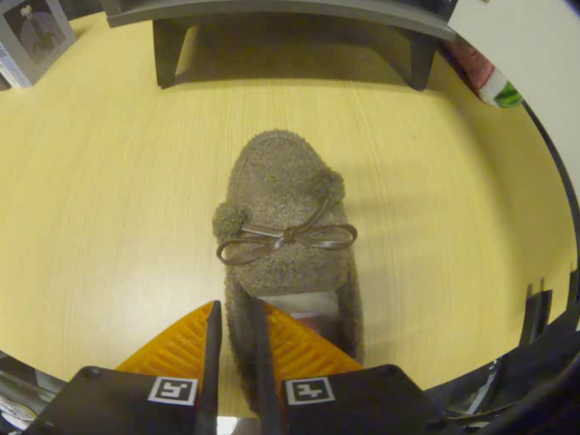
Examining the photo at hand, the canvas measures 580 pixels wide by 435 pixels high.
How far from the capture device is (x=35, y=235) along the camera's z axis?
0.178 meters

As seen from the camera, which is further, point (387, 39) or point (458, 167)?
point (387, 39)

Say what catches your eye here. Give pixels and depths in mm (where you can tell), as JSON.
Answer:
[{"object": "book", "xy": [18, 28]}, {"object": "fuzzy grey-brown slipper", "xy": [285, 222], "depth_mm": 143}, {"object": "wooden tabletop", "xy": [62, 205], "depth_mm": 192}]

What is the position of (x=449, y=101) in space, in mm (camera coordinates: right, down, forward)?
(235, -178, 312)

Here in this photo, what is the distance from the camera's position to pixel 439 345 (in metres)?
0.194

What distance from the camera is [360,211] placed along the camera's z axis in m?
0.231

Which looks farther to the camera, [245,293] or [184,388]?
[245,293]

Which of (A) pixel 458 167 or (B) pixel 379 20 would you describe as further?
(A) pixel 458 167

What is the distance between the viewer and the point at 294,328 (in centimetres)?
11.9

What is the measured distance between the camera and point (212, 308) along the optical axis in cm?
13.5

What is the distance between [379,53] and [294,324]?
410 mm

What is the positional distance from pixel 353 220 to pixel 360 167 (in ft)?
0.200

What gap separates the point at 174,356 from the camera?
9.0 centimetres

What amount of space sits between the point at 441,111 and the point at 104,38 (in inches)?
21.70

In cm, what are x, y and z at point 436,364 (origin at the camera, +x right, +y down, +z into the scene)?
(13.8, 15.1, 18.8)

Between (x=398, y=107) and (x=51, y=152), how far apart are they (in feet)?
1.310

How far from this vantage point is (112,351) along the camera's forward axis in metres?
0.163

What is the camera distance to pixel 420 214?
0.783ft
